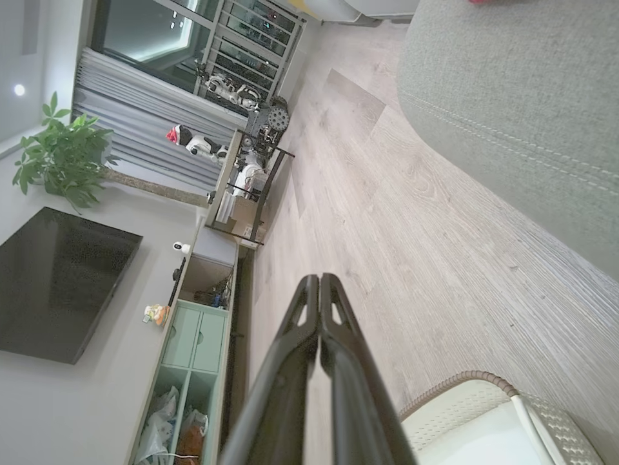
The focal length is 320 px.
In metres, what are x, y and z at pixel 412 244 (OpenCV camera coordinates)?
(0.264, 0.032, 0.820)

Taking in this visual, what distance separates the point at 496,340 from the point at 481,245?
0.587 ft

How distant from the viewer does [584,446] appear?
351mm

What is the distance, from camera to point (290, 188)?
2.243 metres

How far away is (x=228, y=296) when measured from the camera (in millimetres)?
2178

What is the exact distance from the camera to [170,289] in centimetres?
238.3

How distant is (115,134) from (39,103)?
2.583 ft

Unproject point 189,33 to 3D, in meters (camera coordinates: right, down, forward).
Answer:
(-1.289, -2.138, 3.453)

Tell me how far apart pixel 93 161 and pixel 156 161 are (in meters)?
0.793

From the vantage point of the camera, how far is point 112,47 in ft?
11.366

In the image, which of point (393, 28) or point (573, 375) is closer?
point (573, 375)

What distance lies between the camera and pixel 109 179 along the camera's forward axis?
111.14 inches

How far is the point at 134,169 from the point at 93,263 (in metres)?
1.541

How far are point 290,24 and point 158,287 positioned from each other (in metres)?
2.969

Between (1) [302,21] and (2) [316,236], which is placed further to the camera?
(1) [302,21]

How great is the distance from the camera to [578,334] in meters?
0.424

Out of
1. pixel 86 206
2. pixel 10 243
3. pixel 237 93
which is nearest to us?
pixel 10 243

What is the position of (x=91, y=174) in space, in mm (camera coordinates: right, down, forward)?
(-1861, -499, 2766)

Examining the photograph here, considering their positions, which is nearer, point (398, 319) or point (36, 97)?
point (398, 319)

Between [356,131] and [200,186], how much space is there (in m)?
2.664

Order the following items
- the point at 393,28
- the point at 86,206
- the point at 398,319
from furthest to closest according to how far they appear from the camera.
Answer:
the point at 86,206, the point at 393,28, the point at 398,319

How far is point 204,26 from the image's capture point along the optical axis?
11.220ft

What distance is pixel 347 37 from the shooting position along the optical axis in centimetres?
204.8
